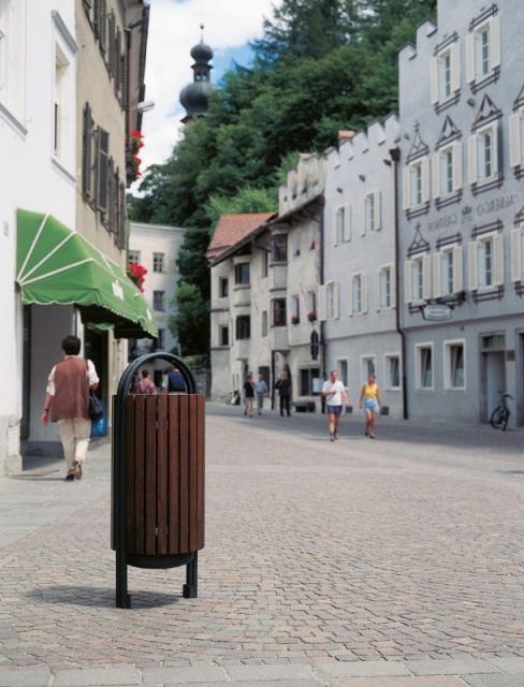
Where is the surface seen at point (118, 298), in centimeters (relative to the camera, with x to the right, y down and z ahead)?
(-217, -67, 1627)

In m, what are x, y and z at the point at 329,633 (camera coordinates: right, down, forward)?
(0.32, 1.41, 5.21)

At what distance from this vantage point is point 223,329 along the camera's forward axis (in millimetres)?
71000

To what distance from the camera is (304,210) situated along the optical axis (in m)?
51.5

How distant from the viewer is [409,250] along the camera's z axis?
3950 cm

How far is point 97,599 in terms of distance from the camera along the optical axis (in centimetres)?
600

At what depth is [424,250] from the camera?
38125 millimetres

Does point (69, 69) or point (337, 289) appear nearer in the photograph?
point (69, 69)

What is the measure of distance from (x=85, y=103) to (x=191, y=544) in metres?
14.4

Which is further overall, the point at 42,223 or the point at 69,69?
the point at 69,69

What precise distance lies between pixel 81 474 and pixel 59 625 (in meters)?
8.46

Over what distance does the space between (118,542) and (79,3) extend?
1511cm

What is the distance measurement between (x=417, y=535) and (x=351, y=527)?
2.29 ft

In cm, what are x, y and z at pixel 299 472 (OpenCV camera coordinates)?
(53, 186, 1548)

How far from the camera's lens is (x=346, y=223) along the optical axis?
46500 mm

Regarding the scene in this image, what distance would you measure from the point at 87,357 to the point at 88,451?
196cm

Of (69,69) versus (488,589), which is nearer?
(488,589)

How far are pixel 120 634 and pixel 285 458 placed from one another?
13564 mm

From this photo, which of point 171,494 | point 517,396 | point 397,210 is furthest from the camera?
point 397,210

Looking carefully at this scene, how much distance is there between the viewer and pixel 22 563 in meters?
7.24

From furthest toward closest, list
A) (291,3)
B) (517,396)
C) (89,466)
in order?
(291,3), (517,396), (89,466)

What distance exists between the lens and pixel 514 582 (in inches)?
260

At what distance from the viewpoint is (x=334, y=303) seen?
47938mm
